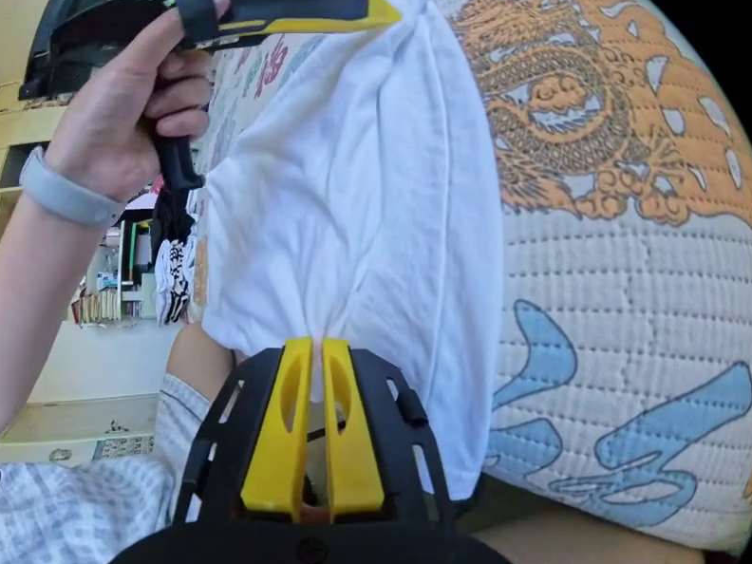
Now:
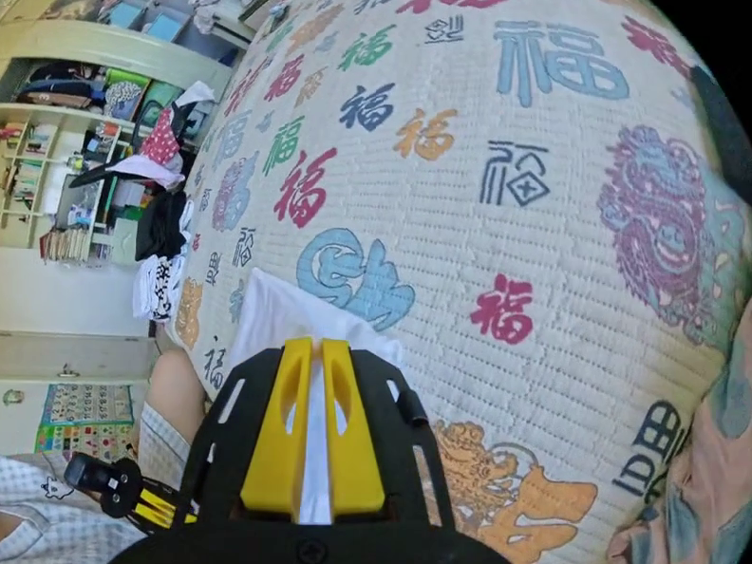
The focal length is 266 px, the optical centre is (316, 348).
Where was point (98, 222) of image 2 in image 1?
[125, 280]
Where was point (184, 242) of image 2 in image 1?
[193, 222]
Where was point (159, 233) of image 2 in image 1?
[166, 215]
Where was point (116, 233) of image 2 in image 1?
[144, 288]
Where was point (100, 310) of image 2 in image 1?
[142, 369]
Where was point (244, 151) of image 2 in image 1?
[228, 110]
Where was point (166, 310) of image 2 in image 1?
[183, 288]
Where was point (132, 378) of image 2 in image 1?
hidden
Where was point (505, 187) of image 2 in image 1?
out of view
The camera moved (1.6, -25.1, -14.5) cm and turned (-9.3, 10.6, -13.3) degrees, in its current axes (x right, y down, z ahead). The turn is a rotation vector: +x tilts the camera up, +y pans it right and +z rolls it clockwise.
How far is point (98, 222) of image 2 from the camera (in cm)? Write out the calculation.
Match in image 1: (125, 280)
Lens distortion: too large to triangulate
Depth ≈ 168.4 cm
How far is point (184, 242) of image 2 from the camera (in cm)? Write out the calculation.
Match in image 1: (193, 222)
Lens distortion: too large to triangulate
Depth ≈ 69.7 cm
